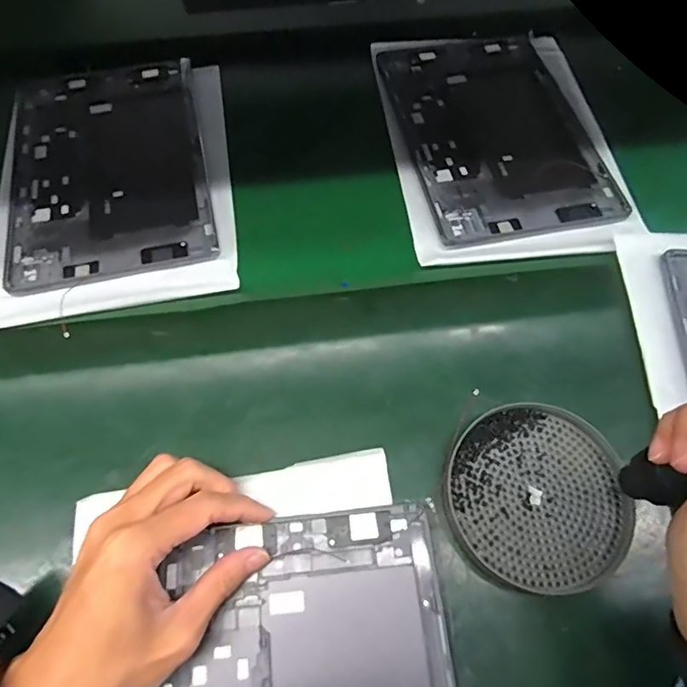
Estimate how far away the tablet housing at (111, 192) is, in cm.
45.2
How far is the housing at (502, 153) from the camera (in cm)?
47.4
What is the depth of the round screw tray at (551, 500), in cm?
31.8
